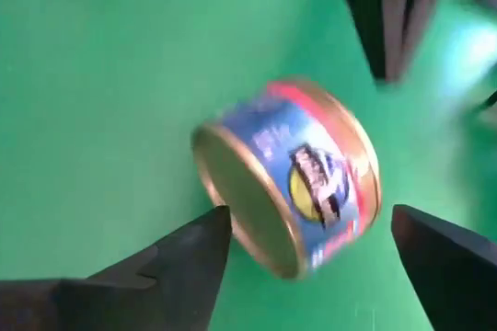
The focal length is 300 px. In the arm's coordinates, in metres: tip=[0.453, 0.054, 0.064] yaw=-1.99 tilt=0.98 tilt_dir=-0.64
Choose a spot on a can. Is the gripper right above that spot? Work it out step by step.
Can: pixel (284, 154)
Going straight down, the gripper lands at: (315, 216)
Error right in the picture ~ -0.016 m
Error up in the picture ~ 0.015 m
Picture right, in the arm's axes = (cos(yaw), sin(yaw)) = (cos(-1.99), sin(-1.99)) = (-0.407, -0.913)
Picture up, in the arm's axes = (-sin(yaw), cos(yaw)) = (0.913, -0.407)
Move = error right * picture right + error up * picture up = -0.016 * (-0.407, -0.913) + 0.015 * (0.913, -0.407) = (0.020, 0.009) m
Goal = tip + move = (0.453, 0.054) + (0.020, 0.009) = (0.473, 0.063) m
Length of the move = sqrt(0.020**2 + 0.009**2) = 0.022 m
Lined up (within 0.02 m)? 0.022 >= 0.02, so no
